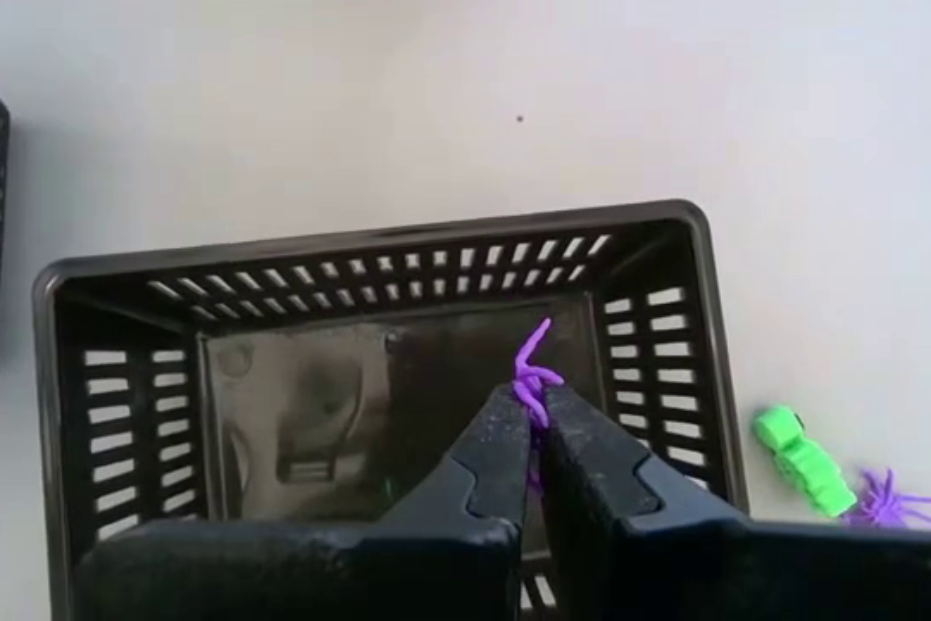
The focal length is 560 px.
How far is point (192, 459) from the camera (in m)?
0.170
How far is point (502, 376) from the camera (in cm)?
18.6
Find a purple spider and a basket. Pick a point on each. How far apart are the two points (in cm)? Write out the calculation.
Purple spider: pixel (881, 509), depth ≈ 19.5 cm
Basket: pixel (271, 371), depth ≈ 18.1 cm
Difference across the image ≈ 21.6 cm
Depth difference = 19.5 - 18.1 = 1.4 cm
Distance = sqrt(difference across the image^2 + depth difference^2) = sqrt(21.6^2 + 1.4^2) = 21.6 cm
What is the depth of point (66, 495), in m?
0.123
